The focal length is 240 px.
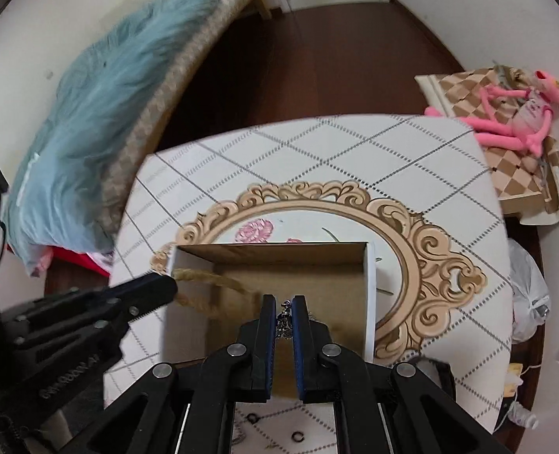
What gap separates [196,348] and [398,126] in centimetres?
36.3

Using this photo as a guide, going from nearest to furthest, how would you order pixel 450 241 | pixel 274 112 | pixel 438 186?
pixel 450 241 → pixel 438 186 → pixel 274 112

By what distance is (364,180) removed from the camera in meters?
0.259

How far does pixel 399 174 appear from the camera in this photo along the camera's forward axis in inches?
9.75

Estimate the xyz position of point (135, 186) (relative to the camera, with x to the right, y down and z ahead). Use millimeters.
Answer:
(-275, -81, 399)

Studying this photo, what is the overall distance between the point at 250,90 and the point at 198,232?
3.519 feet

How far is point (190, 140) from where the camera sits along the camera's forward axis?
1094 mm

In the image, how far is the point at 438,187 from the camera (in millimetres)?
227

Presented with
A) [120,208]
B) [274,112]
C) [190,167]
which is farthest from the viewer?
[274,112]

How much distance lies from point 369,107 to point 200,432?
3.425 feet

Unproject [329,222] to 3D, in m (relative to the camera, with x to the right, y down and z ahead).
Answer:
(0.053, -0.005, 0.255)

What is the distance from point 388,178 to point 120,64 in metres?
0.779

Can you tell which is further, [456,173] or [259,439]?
[456,173]

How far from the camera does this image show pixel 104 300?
10.8cm

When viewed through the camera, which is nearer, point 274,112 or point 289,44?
point 274,112

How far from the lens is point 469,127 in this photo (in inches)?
9.30

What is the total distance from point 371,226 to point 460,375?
188 mm

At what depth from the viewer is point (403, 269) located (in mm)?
213

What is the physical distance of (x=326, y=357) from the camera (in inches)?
2.83

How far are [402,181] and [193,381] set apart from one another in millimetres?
266

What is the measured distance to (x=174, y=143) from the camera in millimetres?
1116

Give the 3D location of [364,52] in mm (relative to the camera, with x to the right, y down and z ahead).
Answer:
(450, -953, 996)
